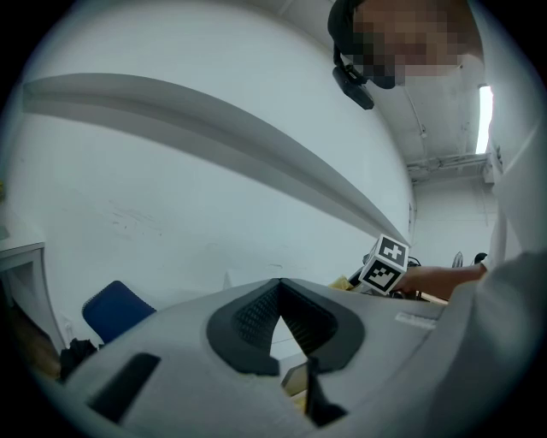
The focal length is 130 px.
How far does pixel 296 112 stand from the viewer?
1.501ft

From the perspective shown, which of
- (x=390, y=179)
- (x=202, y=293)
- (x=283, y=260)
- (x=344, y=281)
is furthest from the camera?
(x=390, y=179)

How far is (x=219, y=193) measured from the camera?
18.80 inches

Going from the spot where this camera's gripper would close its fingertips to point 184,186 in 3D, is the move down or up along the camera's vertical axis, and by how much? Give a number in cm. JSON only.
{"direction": "up", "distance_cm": 17.3}

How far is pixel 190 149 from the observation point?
419mm

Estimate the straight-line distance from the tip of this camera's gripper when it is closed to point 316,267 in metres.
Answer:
0.701

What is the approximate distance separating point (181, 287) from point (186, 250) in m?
0.151

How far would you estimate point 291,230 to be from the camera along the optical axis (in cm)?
63.7

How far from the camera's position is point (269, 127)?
0.418 meters

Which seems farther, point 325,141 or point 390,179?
point 390,179

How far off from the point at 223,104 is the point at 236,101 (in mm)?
45

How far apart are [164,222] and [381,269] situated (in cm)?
61.3

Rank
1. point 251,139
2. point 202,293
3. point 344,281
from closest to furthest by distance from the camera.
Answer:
point 344,281 < point 202,293 < point 251,139

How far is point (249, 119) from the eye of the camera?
1.301 ft

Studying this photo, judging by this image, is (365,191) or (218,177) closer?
(218,177)

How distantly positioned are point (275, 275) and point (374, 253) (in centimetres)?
48.6

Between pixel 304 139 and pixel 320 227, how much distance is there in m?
0.490

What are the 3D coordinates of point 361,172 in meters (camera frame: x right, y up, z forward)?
(0.541, 0.288, 0.696)

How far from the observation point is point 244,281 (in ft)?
1.099

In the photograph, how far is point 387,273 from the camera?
0.167 metres

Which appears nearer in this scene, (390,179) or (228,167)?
(228,167)

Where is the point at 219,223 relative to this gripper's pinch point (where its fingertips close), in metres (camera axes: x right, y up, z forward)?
(-0.222, 0.032, 0.364)

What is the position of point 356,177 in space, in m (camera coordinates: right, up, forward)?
(0.485, 0.241, 0.669)

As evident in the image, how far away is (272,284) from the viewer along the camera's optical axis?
3.83 inches

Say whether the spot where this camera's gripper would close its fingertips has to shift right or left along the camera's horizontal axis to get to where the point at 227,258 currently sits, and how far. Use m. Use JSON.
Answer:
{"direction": "left", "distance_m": 0.195}

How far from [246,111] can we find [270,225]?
461 millimetres

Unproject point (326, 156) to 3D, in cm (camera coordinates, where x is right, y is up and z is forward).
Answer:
(24.3, 28.9, 54.2)
